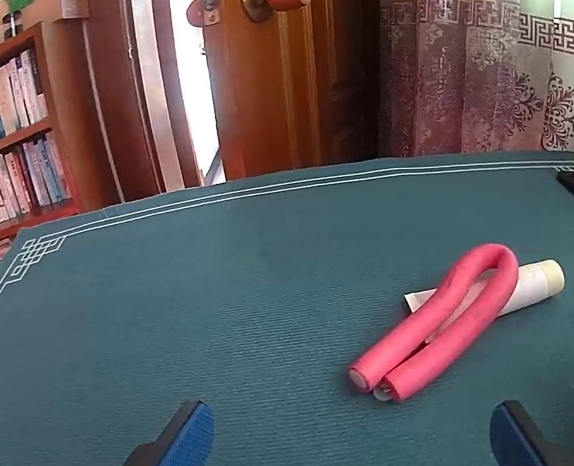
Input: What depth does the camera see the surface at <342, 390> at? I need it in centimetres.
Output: 18.5 centimetres
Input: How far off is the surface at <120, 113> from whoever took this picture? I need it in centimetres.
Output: 108.5 centimetres
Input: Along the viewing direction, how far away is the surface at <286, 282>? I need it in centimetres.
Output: 26.9 centimetres
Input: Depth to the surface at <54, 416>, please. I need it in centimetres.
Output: 19.1 centimetres
